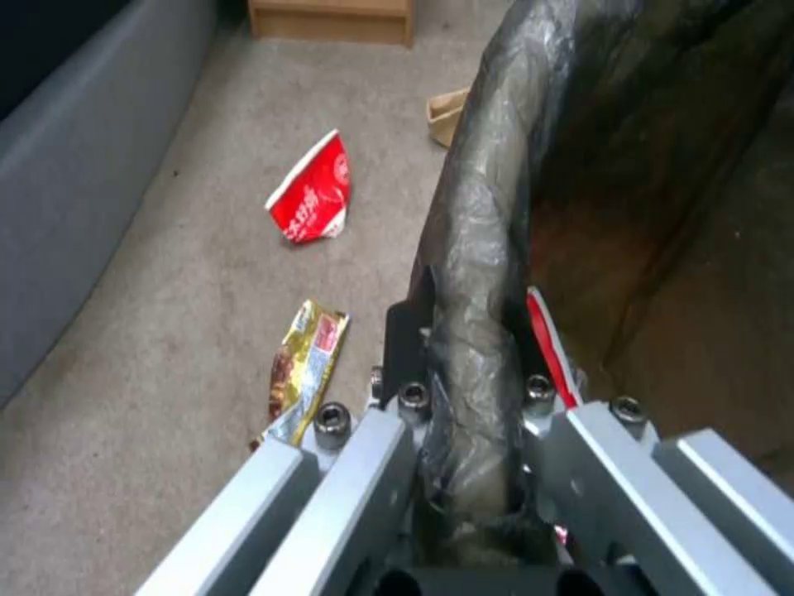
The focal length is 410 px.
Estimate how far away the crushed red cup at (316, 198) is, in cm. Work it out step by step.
Actual size ≈ 14.6 cm
Opposite edges: (282, 233), (348, 167)
Apparent size = √((348 − 282)² + (233 − 167)²) = 93 px
Distance from the camera = focal length × actual size / apparent size = 410 × 14.6 / 93 = 64.4 cm
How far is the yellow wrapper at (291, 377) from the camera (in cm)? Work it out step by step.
Actual size ≈ 6.8 cm
Opposite edges: (271, 370), (324, 389)
Apparent size = √((324 − 271)² + (389 − 370)²) = 56 px
Distance from the camera = focal length × actual size / apparent size = 410 × 6.8 / 56 = 49.8 cm
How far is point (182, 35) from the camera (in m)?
0.791
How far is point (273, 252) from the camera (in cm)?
63.6
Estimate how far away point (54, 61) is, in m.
0.511
